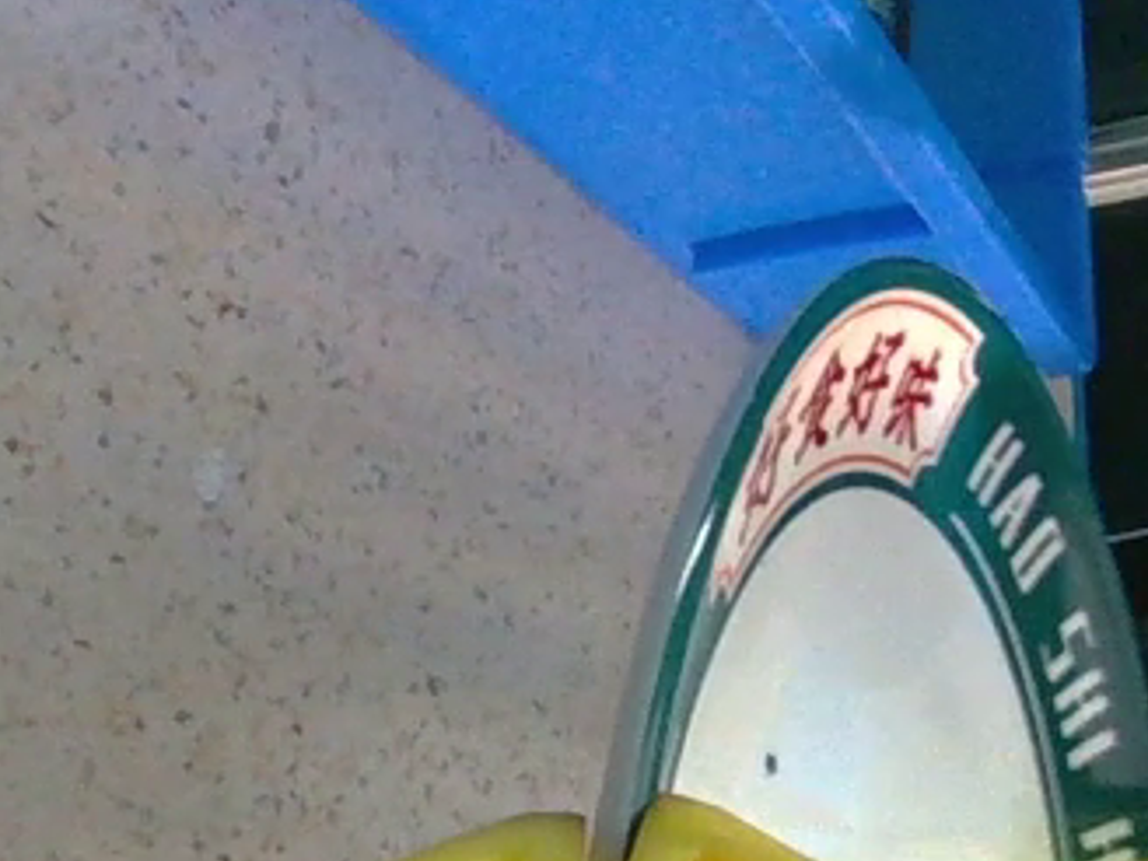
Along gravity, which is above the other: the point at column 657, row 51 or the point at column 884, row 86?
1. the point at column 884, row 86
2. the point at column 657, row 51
1

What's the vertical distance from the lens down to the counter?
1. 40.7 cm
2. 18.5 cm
2

